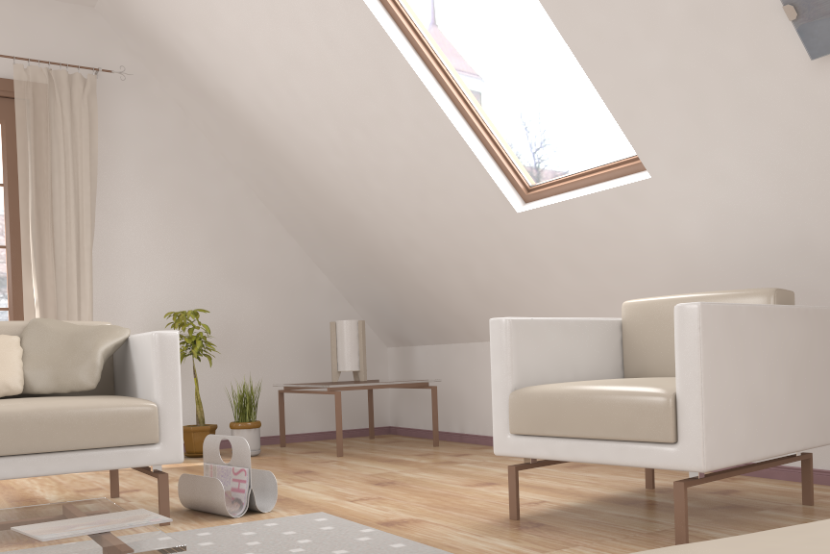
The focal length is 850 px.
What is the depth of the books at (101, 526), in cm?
179.6
